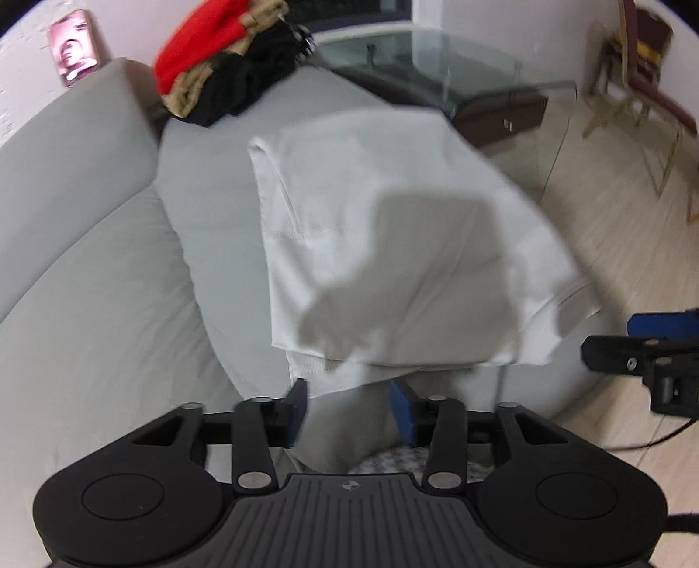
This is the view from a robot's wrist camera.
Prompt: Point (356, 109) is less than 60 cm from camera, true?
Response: yes

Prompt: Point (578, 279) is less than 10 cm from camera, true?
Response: no

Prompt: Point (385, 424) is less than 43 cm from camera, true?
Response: yes

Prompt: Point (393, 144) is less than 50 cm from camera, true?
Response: yes

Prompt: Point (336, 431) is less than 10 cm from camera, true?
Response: no

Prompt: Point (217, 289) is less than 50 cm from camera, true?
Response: yes

